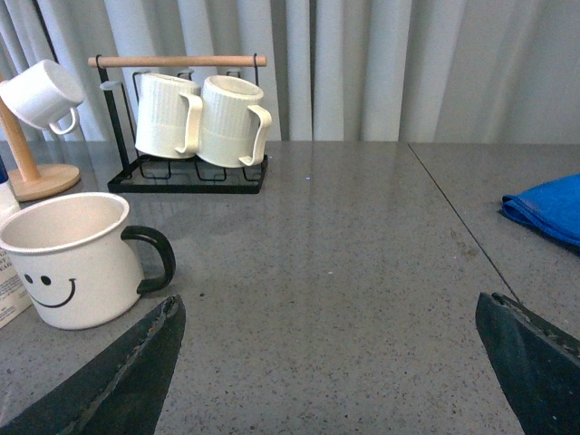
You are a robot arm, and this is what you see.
[request] Which is more close to camera, the cup at [68, 259] or the blue cloth at [547, 209]?
[reply] the cup
[request] Estimate how far from the lens the spot at [357, 144] is.
[reply] around 68.0 cm
[request] Please estimate how far the blue cloth at [547, 209] lies from the cup at [68, 259].
[reply] around 47.6 cm
[request] If I drew a straight line from the spot at [374, 130] to the spot at [471, 59], how long would it be?
[reply] around 20.1 cm
[request] Which is closer to the camera if you compare the spot at [374, 130] and the spot at [341, 259]?
[reply] the spot at [341, 259]
[request] how far apart the spot at [26, 335] and the spot at [118, 268]
[reply] around 9.3 cm
